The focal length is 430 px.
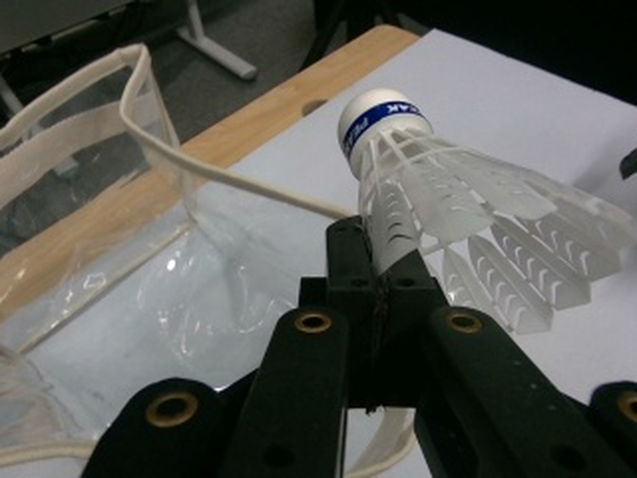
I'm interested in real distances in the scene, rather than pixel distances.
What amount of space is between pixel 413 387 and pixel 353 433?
26.3 centimetres

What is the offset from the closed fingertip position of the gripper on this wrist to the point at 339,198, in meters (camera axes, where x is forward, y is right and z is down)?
(0.351, 0.012, -0.051)

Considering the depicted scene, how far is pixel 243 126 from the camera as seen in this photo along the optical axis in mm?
574

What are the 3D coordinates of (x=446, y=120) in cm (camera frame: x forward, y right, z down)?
(53.5, 15.9, -14.7)

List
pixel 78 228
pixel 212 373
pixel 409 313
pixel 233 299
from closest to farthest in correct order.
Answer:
pixel 409 313, pixel 212 373, pixel 233 299, pixel 78 228

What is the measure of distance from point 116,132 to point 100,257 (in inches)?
6.14

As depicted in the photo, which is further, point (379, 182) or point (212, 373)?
point (212, 373)

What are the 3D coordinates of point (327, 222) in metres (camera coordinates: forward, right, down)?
(0.445, 0.009, -0.017)

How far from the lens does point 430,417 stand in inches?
2.98

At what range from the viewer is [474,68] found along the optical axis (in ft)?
1.964

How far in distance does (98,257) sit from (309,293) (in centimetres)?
39.6

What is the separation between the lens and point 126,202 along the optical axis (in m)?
0.485

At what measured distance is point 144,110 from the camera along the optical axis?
0.290 meters

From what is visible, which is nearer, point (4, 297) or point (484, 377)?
point (484, 377)

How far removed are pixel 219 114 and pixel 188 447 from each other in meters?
1.603

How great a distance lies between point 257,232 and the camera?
0.439 meters

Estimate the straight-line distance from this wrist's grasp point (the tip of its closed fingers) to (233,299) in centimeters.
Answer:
29.7

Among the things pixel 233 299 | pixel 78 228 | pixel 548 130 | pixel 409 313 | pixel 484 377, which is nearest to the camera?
pixel 484 377

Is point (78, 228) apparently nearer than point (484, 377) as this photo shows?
No

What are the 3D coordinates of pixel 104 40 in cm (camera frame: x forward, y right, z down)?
(187.7, -93.2, -86.2)

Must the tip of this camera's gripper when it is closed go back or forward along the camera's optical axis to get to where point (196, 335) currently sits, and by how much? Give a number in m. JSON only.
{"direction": "forward", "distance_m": 0.260}

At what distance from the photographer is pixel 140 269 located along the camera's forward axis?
415 millimetres

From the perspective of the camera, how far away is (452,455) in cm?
6.6

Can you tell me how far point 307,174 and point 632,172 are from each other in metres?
0.316

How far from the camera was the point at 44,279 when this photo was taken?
0.414 m

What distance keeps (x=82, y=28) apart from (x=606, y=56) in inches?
80.53

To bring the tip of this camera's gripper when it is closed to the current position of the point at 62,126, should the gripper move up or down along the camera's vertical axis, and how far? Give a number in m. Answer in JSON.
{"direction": "up", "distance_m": 0.080}
